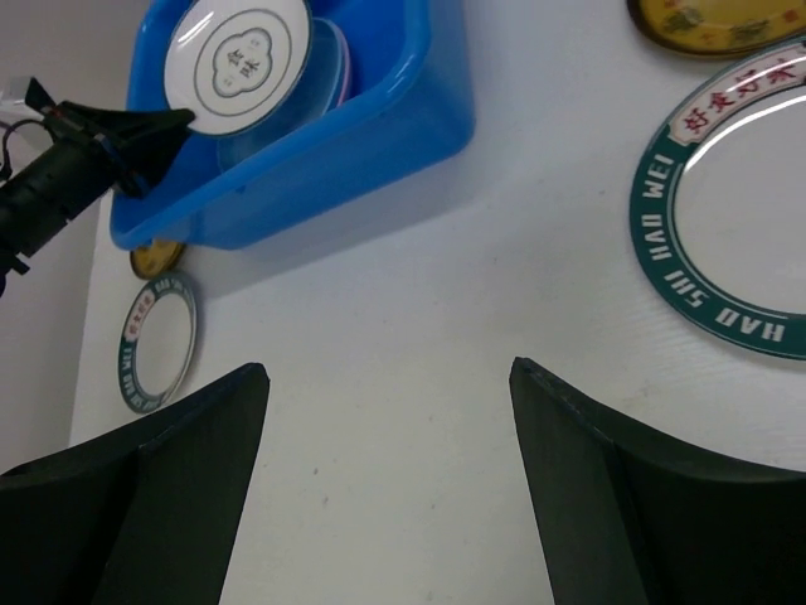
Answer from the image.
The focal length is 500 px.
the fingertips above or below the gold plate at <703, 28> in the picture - Below.
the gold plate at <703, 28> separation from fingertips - 317 mm.
